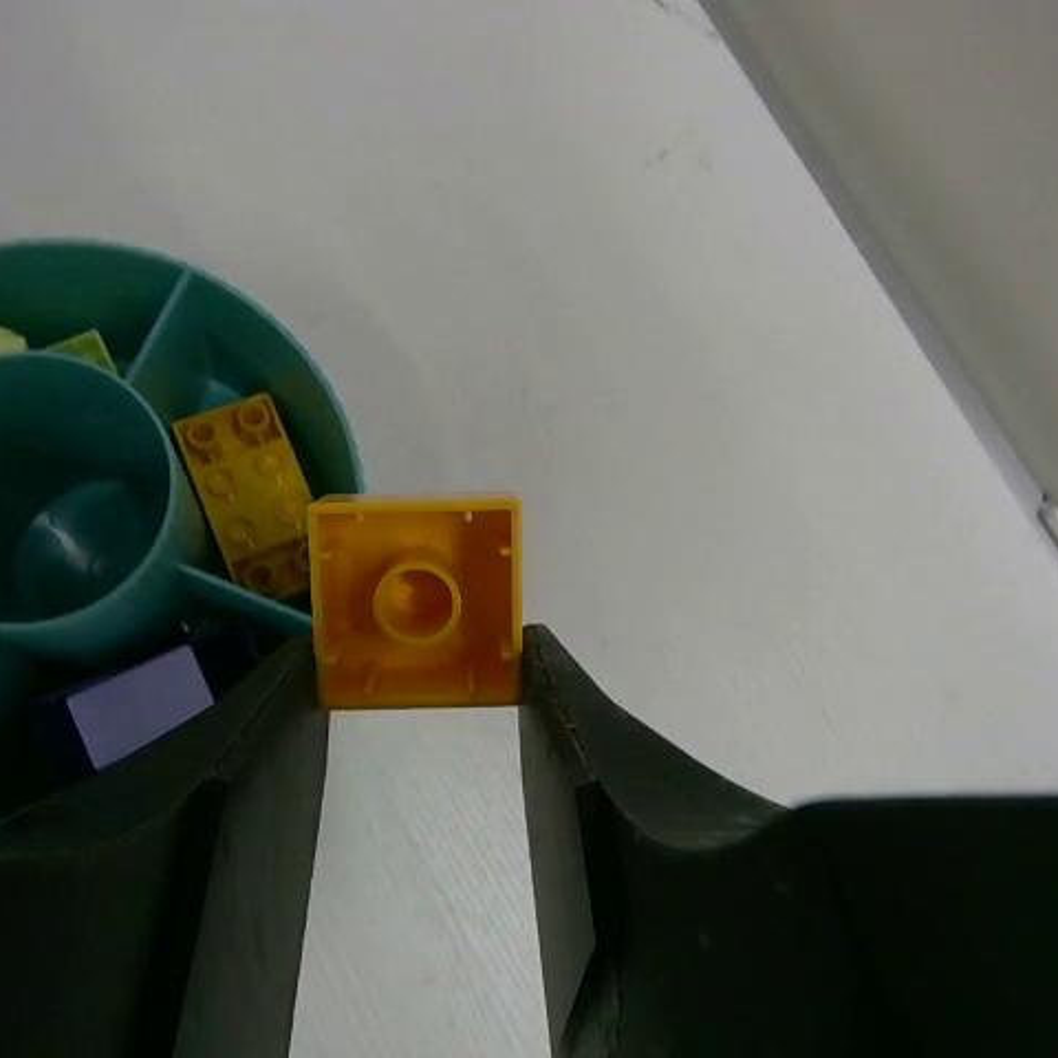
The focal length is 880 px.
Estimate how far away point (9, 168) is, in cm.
32.4
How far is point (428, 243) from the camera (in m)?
0.349
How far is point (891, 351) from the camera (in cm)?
37.8
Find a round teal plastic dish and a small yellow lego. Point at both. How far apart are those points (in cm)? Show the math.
Round teal plastic dish: pixel (23, 494), depth ~ 25.5 cm
Small yellow lego: pixel (415, 578), depth ~ 13.3 cm
Offset across the image ~ 12.2 cm
Depth offset = 25.5 - 13.3 = 12.2 cm
Total distance = sqrt(offset across the image**2 + depth offset**2) = sqrt(12.2**2 + 12.2**2) = 17.3 cm
